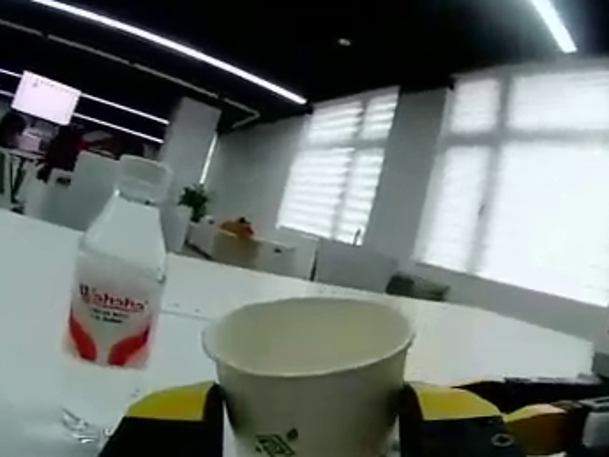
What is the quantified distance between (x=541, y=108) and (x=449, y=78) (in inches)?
45.72

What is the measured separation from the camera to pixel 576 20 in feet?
6.279

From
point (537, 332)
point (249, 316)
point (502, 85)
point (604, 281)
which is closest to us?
point (249, 316)

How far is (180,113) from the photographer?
5720 mm

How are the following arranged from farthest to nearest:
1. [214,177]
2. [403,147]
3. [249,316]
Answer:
[214,177]
[403,147]
[249,316]

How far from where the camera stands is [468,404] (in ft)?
0.272

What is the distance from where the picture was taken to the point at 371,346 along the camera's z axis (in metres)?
0.123

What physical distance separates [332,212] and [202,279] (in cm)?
349.5

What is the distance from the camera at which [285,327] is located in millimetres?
130

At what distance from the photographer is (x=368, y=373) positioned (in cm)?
9.4

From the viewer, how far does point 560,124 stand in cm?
224.7

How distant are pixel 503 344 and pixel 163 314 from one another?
34.00 inches

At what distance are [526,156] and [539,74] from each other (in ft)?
2.451

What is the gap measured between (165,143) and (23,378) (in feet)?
19.487

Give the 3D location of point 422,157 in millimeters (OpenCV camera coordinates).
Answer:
(1130, -672, 3422)

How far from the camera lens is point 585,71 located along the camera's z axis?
2.076 metres

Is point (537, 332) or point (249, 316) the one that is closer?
point (249, 316)

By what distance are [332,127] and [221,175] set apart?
7.922ft

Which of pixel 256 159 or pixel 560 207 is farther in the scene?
pixel 256 159

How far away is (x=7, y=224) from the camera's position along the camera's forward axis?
664 mm

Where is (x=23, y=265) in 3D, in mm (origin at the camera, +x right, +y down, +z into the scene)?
(-438, 63, 463)

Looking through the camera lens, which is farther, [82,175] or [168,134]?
[168,134]

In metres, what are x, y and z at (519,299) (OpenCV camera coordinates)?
(1.495, 0.510, 2.279)
